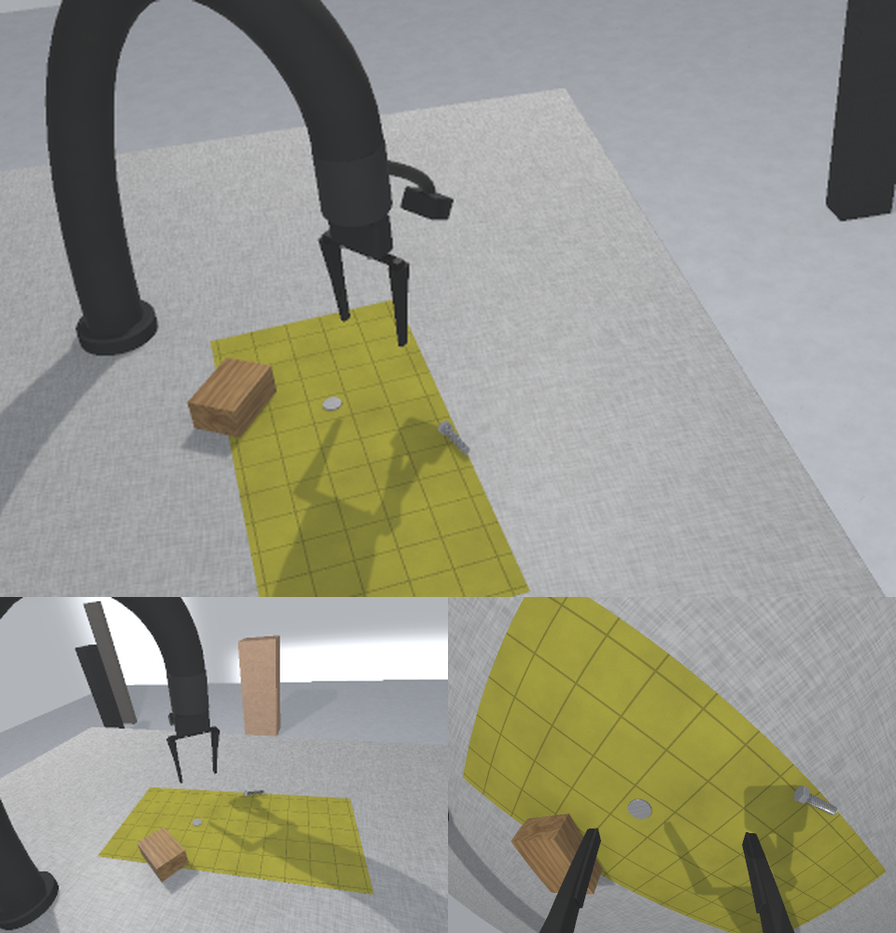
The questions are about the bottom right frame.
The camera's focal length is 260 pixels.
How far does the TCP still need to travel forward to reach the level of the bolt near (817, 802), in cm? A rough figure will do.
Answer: 6
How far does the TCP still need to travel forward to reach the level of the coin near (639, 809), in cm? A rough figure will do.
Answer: 7
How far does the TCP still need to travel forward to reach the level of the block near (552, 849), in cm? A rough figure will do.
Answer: 5
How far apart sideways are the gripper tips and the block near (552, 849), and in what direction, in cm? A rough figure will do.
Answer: left 10
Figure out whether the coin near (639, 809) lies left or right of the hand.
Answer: left
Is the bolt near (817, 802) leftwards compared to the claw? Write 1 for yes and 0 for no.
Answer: 0
